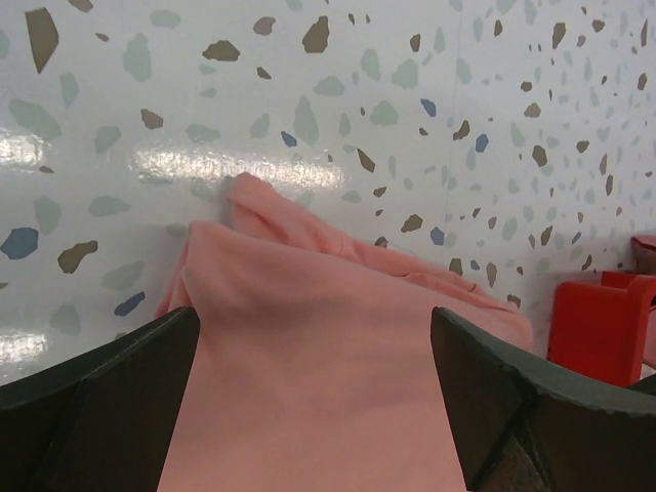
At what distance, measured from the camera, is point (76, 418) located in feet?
0.252

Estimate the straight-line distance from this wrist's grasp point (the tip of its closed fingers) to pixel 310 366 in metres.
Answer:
0.102

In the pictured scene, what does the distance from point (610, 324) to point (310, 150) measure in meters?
0.271

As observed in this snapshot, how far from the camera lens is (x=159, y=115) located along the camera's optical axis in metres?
0.198

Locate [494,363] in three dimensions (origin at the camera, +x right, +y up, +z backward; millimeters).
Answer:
(37, -26, -92)

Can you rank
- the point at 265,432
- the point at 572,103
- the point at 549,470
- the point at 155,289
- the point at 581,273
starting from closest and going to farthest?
1. the point at 549,470
2. the point at 155,289
3. the point at 265,432
4. the point at 572,103
5. the point at 581,273

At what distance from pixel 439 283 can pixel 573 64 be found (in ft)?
0.782

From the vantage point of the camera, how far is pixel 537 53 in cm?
32.2

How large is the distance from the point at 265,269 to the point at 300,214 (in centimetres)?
3.9

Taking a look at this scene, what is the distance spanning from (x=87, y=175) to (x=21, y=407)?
152 millimetres

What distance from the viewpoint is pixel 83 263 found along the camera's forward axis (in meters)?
0.190

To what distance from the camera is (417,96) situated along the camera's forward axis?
271mm

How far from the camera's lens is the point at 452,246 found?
11.84 inches

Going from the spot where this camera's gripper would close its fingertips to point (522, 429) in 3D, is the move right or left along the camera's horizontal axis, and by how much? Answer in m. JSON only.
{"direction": "right", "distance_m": 0.046}

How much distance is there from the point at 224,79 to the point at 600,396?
0.692ft

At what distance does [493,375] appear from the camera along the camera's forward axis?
92 mm

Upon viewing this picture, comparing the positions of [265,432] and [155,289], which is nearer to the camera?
[155,289]

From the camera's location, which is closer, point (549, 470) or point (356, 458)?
point (549, 470)

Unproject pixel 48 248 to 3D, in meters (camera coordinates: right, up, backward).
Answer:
(-0.132, 0.000, -0.182)

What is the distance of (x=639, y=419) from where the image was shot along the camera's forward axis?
0.049m

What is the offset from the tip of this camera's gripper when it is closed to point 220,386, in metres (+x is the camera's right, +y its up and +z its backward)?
(-0.053, -0.050, -0.067)

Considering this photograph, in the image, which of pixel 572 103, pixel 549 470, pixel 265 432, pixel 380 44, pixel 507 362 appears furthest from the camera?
pixel 572 103

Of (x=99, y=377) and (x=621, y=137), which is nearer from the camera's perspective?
(x=99, y=377)

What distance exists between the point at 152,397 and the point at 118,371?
21 millimetres

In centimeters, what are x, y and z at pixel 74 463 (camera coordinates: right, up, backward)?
(-5.0, -4.1, -7.6)

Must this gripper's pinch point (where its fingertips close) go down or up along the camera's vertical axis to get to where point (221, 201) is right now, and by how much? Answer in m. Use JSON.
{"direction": "up", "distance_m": 0.050}

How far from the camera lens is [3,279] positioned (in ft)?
0.577
